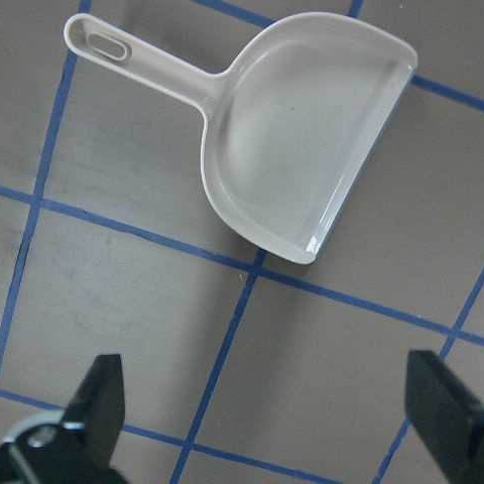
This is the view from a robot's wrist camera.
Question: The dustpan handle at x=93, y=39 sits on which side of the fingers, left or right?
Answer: Left, I think.

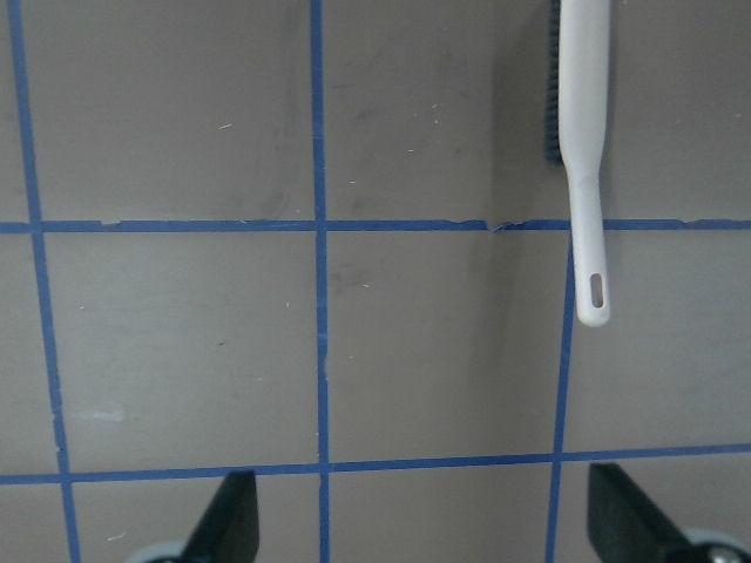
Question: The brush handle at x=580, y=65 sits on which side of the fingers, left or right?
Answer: Right, I think.

